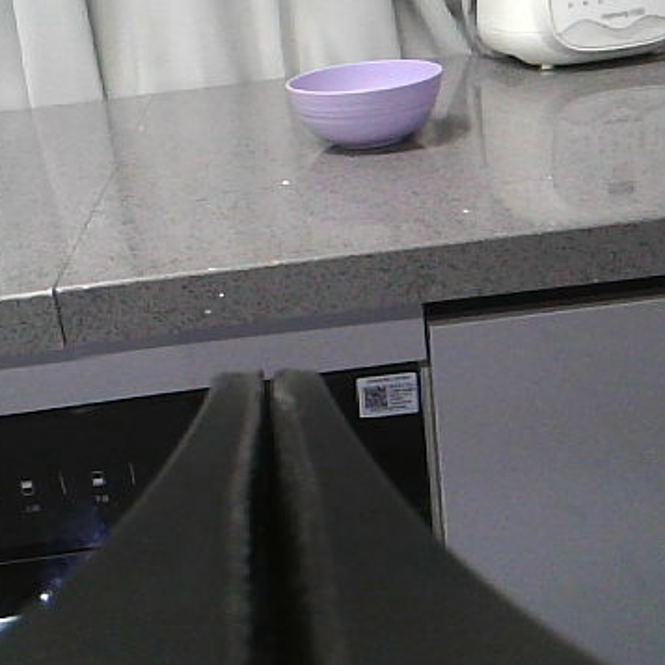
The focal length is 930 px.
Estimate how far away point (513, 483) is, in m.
0.645
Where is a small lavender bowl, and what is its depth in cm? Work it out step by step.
Pixel: (364, 103)
Endpoints: (295, 110), (434, 100)
Size in pixels = √((434 - 295)² + (110 - 100)²) = 139 px
True size ≈ 11.5 cm
Distance from the camera = focal length × true size / size in pixels = 930 × 11.5 / 139 = 76.9 cm
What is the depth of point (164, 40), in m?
1.180
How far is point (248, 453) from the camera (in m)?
0.095
